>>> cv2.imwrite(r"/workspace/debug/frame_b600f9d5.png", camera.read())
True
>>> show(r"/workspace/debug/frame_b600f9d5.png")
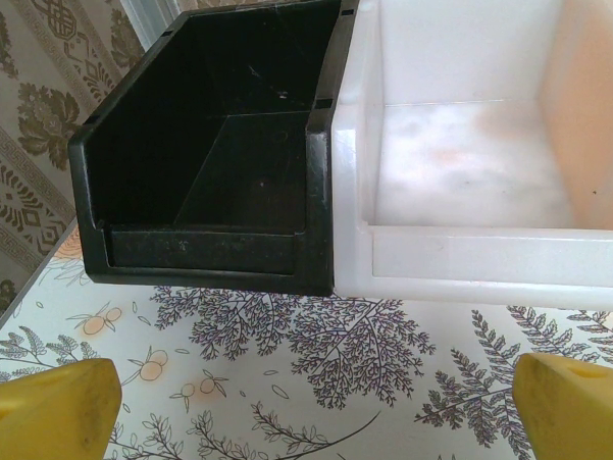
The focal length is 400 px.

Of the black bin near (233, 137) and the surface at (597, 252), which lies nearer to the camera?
surface at (597, 252)
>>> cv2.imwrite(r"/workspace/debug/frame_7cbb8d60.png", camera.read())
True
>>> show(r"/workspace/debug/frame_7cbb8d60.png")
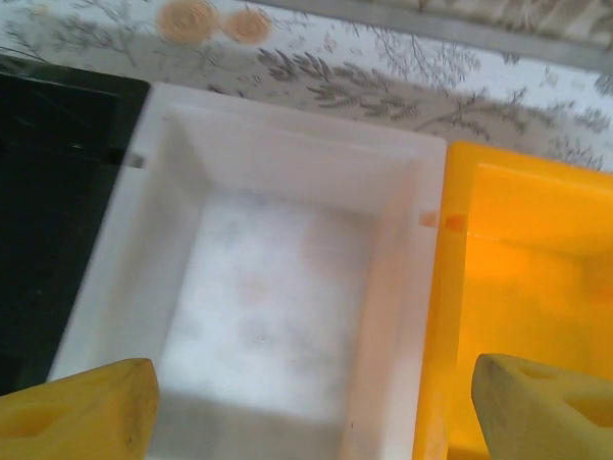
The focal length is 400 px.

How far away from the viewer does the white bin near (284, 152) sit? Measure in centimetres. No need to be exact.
18
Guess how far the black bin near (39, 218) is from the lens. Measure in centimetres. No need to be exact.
22
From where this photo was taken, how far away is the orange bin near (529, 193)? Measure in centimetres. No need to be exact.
17
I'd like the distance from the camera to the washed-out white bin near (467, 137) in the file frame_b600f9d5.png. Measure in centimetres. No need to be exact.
25
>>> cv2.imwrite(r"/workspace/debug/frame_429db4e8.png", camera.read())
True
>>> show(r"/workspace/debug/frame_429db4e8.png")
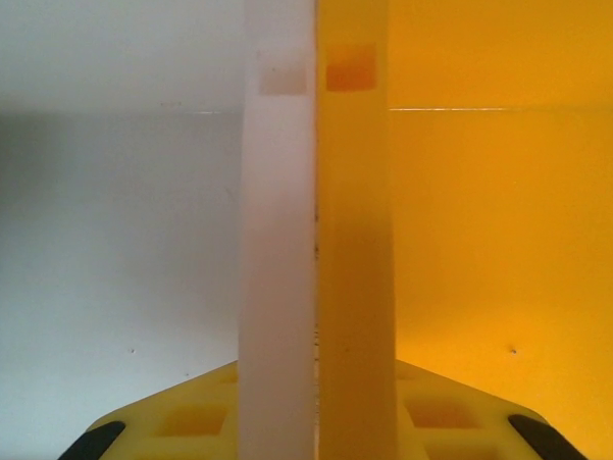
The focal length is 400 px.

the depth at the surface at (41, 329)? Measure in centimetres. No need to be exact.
13
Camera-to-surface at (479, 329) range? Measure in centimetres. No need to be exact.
13
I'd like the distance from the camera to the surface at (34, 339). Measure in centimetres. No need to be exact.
13
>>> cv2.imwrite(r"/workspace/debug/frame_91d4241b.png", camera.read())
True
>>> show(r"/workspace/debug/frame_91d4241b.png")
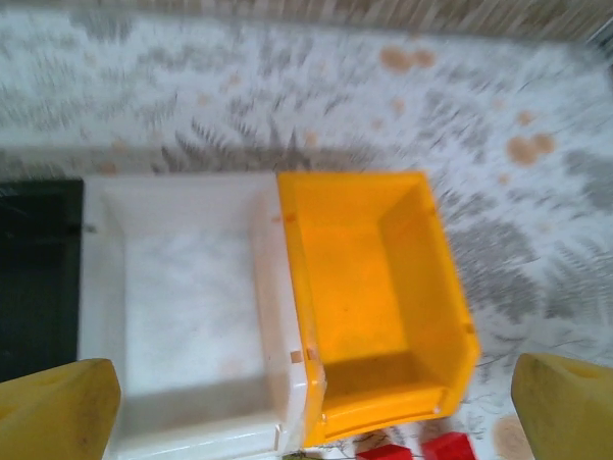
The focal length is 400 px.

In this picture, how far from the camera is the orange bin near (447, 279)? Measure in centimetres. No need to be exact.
28
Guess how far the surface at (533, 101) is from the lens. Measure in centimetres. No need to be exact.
50
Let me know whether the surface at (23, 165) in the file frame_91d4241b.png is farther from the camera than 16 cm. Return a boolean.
true
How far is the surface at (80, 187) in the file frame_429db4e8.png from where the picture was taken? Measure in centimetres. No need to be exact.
14
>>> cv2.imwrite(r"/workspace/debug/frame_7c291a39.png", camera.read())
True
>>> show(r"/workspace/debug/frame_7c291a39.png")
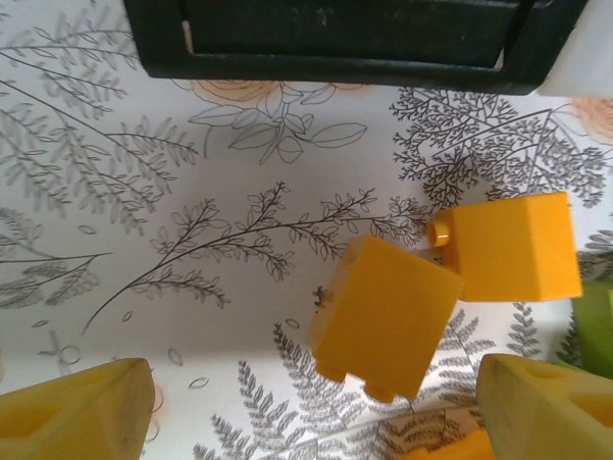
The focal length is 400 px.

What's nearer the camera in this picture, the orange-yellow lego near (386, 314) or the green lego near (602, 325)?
orange-yellow lego
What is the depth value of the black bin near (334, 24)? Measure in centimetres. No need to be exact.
11
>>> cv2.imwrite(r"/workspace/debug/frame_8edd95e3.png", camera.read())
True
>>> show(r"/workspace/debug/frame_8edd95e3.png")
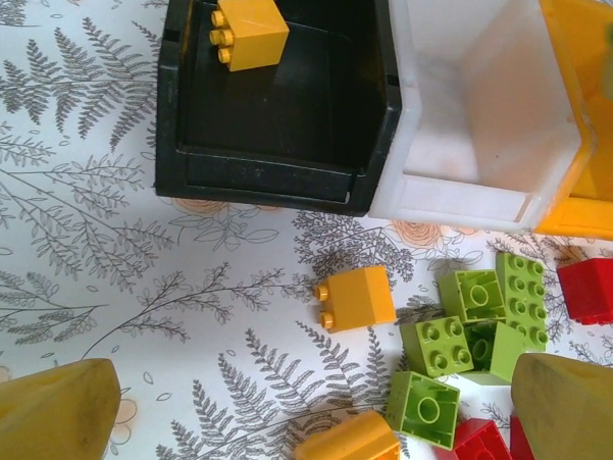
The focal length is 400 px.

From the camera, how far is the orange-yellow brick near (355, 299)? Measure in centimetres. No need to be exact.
22
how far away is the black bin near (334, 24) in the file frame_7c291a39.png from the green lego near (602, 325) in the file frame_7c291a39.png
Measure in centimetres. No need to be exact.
13
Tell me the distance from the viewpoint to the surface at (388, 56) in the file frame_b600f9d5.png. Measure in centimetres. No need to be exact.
25
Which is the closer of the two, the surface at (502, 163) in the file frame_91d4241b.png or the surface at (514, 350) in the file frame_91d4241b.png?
surface at (514, 350) in the file frame_91d4241b.png
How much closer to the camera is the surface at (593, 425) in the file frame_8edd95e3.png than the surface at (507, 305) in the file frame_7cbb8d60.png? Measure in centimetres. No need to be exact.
15
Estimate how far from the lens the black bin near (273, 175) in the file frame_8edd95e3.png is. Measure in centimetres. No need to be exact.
21
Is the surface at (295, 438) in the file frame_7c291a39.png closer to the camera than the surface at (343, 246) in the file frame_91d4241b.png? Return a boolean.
true
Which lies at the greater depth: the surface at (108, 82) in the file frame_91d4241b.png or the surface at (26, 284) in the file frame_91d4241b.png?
surface at (108, 82) in the file frame_91d4241b.png
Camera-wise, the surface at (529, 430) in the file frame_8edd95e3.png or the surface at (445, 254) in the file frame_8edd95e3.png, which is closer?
surface at (529, 430) in the file frame_8edd95e3.png
